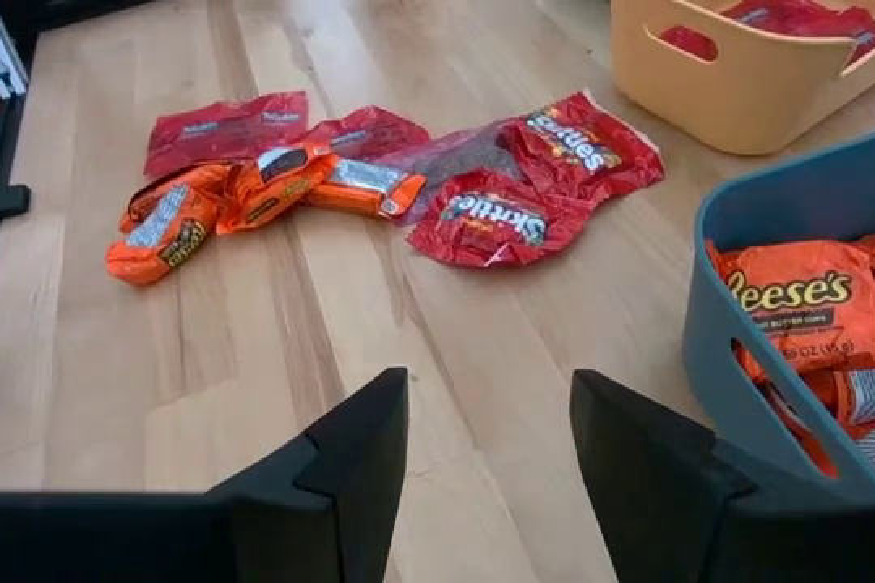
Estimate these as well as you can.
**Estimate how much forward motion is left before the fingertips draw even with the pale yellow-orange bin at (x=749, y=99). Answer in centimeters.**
Around 18.8 cm to go.

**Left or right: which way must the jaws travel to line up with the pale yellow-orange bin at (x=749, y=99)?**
Right, that's it.

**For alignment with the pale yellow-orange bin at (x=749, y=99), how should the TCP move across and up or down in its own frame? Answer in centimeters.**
It's 14.4 cm right and 5.5 cm up.

